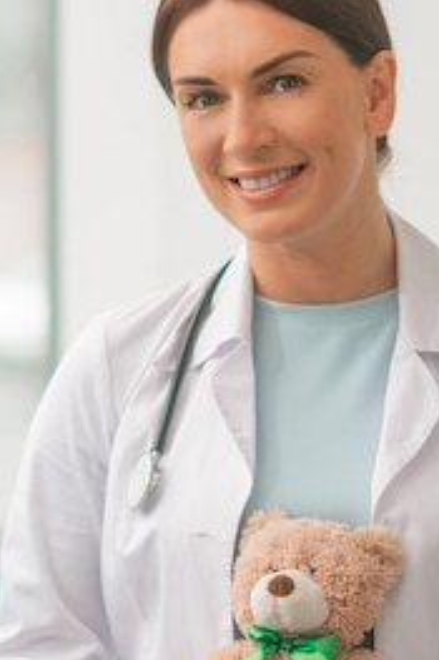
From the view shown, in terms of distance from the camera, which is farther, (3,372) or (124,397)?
(3,372)

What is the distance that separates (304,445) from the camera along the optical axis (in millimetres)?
1599

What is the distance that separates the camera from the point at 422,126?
327cm

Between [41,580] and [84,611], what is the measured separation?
0.18 feet

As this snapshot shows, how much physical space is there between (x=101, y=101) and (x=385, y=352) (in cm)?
220

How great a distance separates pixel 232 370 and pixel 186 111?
0.20 m

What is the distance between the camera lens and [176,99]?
1.62m

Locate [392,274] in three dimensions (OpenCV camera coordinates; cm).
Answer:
(13, -4, 167)

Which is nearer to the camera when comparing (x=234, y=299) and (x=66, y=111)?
(x=234, y=299)

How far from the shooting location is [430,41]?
10.7ft

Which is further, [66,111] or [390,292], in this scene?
[66,111]

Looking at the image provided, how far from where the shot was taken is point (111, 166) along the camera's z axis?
3.74 metres

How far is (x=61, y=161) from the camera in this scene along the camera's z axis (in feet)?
12.8

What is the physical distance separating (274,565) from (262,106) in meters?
0.33

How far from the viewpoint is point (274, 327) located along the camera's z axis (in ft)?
5.40

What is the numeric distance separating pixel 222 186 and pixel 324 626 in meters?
0.33

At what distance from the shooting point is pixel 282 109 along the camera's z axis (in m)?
1.56

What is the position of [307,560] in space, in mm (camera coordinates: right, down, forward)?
(61, 161, 1493)

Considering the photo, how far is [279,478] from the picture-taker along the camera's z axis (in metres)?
1.59

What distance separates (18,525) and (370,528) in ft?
0.99

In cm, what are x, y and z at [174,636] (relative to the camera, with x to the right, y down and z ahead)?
(-3, 23, 158)
